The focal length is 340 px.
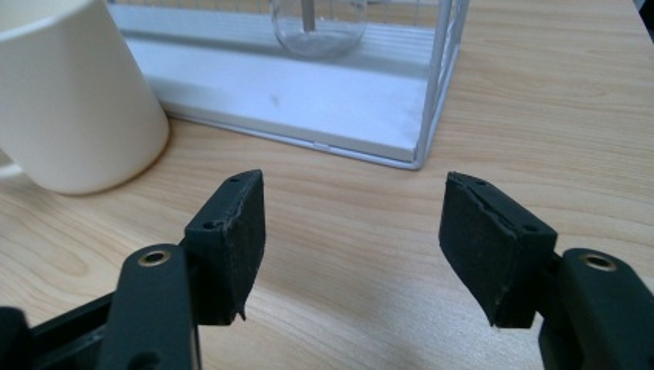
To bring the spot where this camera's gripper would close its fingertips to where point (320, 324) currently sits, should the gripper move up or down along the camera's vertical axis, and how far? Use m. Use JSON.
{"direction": "down", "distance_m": 0.050}

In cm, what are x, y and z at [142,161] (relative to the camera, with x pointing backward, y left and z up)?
(-20.3, 11.2, 1.4)

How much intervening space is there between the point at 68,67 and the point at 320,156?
0.429 feet

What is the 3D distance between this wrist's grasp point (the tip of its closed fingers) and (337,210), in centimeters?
6.4

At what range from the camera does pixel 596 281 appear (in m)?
0.060

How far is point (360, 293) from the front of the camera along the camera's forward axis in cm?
14.4

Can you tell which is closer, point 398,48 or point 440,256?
point 440,256

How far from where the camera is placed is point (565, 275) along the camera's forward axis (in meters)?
0.064

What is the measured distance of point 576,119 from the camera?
20.9cm

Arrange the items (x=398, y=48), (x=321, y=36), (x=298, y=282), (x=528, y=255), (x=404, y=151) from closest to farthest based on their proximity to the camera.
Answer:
(x=528, y=255), (x=298, y=282), (x=404, y=151), (x=321, y=36), (x=398, y=48)

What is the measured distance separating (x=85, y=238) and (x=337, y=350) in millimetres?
144

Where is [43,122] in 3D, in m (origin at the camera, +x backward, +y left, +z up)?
(-0.159, 0.135, 0.030)

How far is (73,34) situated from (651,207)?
28.2 centimetres

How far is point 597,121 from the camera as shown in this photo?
20.6 centimetres

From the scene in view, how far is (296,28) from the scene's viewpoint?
232mm

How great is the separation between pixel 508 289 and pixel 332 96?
0.170 metres

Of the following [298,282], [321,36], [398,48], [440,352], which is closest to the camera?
[440,352]

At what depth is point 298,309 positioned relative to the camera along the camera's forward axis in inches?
5.57

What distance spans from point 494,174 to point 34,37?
0.225 meters

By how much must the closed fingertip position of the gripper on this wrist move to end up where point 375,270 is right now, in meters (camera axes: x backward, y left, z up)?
(-0.038, -0.013, -0.032)

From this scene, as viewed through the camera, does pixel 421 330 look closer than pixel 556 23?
Yes

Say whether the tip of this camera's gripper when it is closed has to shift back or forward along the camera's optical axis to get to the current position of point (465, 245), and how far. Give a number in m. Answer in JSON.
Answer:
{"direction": "back", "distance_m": 0.023}

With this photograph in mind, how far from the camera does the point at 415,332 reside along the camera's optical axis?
0.131m

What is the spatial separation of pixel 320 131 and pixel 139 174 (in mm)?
116

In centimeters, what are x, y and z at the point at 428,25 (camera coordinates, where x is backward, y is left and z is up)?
(-31.2, -9.5, 14.9)

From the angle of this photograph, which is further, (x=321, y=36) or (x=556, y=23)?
(x=556, y=23)

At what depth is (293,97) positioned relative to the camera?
22.1cm
